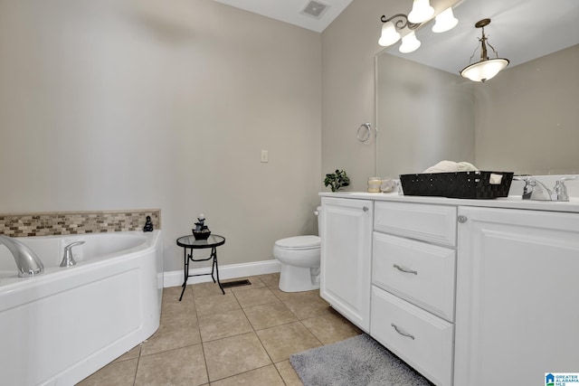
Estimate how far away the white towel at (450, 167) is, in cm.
124.8
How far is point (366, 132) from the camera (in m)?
2.098
